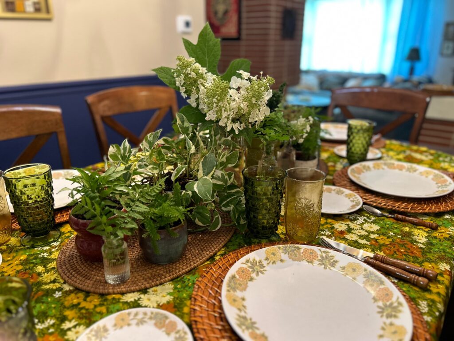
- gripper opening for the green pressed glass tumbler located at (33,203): 7cm
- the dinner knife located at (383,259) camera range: 81cm
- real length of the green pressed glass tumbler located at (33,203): 15cm
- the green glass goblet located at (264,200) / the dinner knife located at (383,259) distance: 23cm
